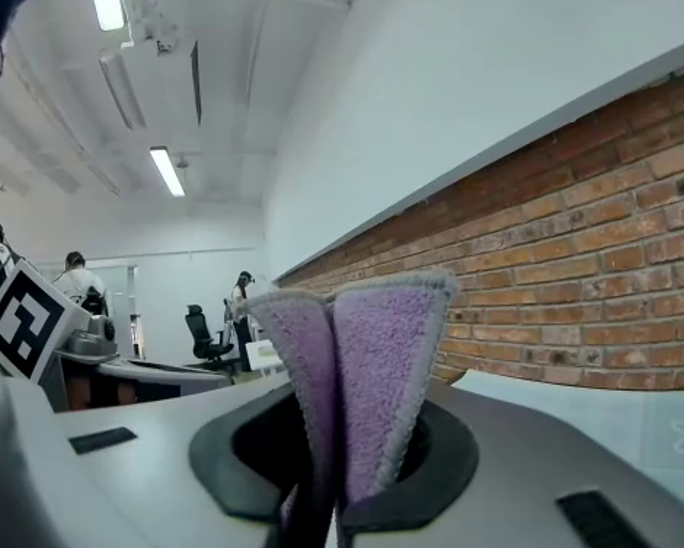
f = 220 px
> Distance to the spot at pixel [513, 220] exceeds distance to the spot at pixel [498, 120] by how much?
Around 14 cm deeper.
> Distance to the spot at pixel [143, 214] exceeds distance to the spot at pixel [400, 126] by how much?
Around 223 cm deeper.
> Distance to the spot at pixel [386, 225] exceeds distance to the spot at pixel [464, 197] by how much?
Around 40 cm deeper.
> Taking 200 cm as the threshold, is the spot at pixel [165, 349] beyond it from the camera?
yep
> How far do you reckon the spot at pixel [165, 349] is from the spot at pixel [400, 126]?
My estimate is 430 cm.
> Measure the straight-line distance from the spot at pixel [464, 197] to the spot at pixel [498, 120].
About 30 cm.
